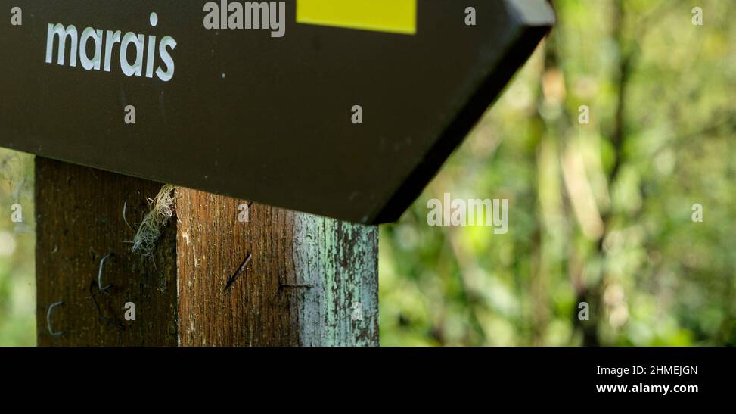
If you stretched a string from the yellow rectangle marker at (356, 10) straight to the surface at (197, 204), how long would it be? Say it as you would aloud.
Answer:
Fourteen centimetres
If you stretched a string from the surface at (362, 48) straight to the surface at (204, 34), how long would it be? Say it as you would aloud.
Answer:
Eight centimetres
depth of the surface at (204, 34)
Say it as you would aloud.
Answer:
Fifty-eight centimetres
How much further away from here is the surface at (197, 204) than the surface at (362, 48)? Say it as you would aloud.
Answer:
Ten centimetres
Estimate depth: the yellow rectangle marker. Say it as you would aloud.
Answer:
Fifty-three centimetres
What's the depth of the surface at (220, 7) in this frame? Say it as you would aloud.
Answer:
Fifty-eight centimetres
